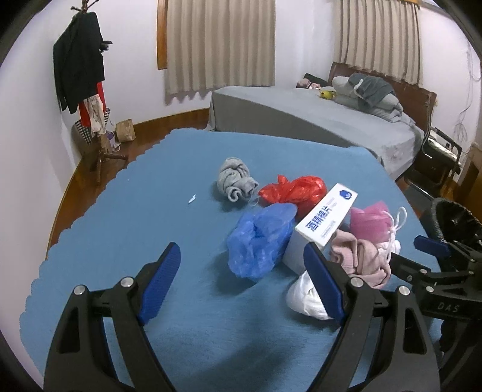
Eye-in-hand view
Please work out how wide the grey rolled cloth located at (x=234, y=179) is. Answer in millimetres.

62

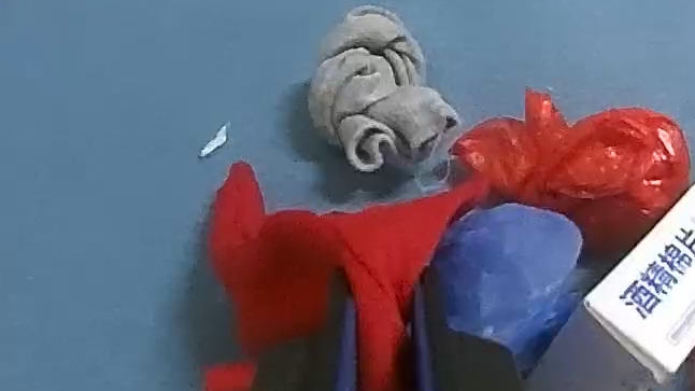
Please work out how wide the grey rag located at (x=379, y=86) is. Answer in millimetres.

48

